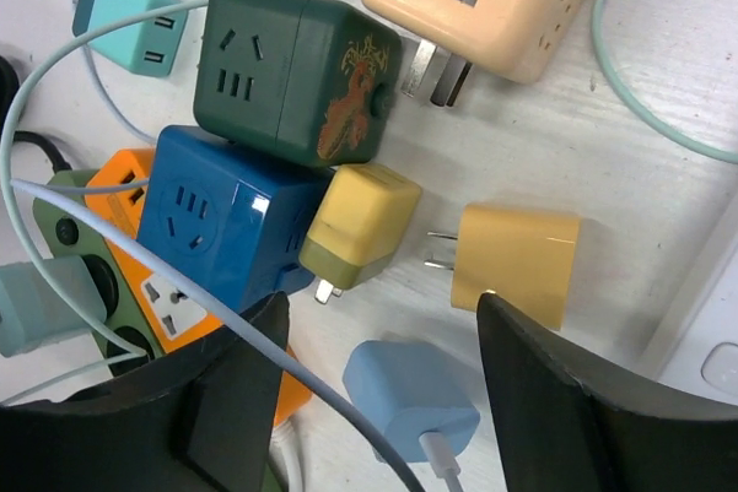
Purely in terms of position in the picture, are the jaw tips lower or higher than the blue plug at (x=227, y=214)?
Lower.
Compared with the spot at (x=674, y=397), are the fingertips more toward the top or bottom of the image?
Top.
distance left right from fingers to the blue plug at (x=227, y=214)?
Left by 59mm.
